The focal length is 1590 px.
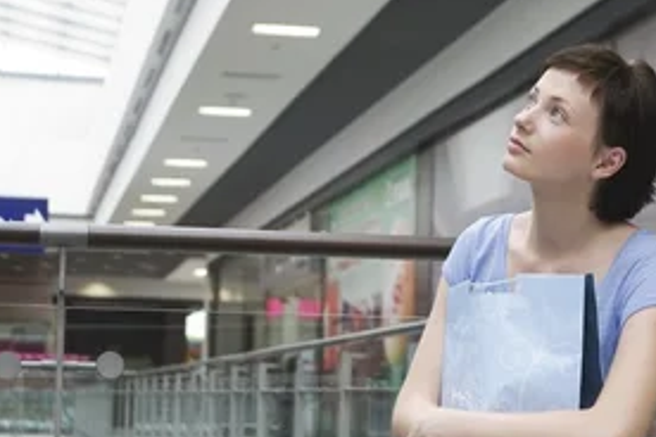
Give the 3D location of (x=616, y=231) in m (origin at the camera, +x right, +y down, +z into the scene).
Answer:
(0.43, 0.02, 2.34)

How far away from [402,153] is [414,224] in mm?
944

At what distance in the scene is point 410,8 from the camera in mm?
13199

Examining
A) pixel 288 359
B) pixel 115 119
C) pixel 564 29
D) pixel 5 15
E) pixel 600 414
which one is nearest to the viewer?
pixel 600 414

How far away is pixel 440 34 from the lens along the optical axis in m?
14.3

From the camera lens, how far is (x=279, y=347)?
4646 mm

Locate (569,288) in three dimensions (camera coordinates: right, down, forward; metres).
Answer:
(0.33, 0.10, 2.15)

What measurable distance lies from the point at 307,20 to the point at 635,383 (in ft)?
37.7

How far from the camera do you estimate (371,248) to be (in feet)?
11.9

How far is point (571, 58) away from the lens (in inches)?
90.6

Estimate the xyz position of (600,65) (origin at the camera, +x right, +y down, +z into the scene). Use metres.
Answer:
(0.40, -0.22, 2.29)

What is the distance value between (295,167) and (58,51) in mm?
8979

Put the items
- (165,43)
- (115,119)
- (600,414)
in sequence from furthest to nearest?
(115,119), (165,43), (600,414)

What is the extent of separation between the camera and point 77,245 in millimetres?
3553

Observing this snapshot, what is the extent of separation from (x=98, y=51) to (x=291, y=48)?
15.1m

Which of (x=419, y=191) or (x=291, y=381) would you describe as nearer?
(x=291, y=381)

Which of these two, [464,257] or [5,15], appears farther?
[5,15]

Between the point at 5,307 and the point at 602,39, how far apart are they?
8.57 meters

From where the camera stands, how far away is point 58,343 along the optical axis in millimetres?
3595

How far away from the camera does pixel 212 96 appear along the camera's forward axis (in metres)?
17.2

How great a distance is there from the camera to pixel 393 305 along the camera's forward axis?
18044 millimetres

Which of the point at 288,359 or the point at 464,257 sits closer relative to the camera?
the point at 464,257

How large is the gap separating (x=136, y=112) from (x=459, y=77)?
8.25 meters
